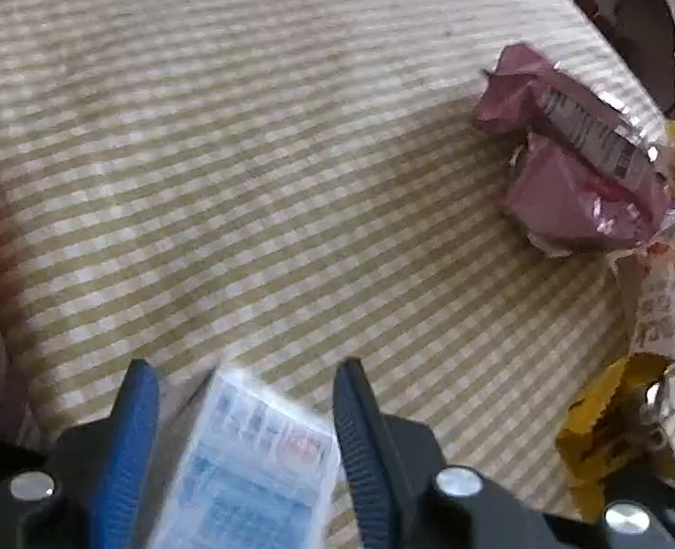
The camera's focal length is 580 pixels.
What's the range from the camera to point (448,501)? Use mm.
about 79 mm
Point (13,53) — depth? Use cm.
about 22.1 cm
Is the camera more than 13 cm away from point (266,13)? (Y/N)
Y
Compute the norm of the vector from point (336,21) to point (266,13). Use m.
about 0.046 m
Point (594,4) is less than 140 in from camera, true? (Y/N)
Y
